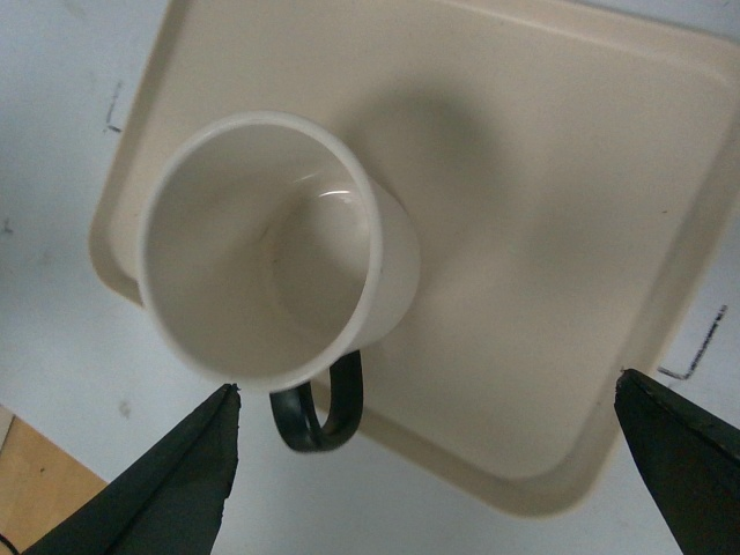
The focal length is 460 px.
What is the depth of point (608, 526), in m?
0.198
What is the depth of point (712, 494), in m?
0.075
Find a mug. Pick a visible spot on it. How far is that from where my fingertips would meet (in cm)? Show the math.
Where the fingertips would meet: pixel (406, 386), depth ≈ 10.0 cm
Mug: pixel (279, 257), depth ≈ 25.1 cm
Forward = object depth − fingertip depth = 25.1 − 10.0 = 15.1 cm
Right of the fingertips ≈ -5.8 cm
Down from the fingertips ≈ -3.7 cm
Distance = √(forward² + right² + down²) = √(15.1² + (-5.8)² + (-3.7)²) = 16.6 cm
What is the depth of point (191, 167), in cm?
17.0
